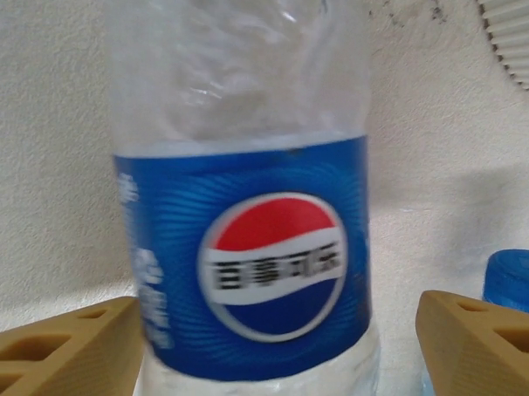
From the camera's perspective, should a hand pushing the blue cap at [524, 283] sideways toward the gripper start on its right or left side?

right

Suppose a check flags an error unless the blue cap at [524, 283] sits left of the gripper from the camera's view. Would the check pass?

no

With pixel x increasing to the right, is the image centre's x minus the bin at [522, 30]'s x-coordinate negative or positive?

negative

